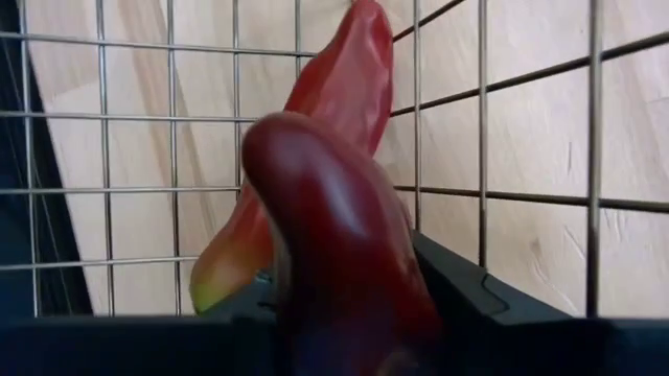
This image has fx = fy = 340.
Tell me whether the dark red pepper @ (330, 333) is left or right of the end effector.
Confirmed: left.

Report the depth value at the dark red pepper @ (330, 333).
6.2 cm from the camera.

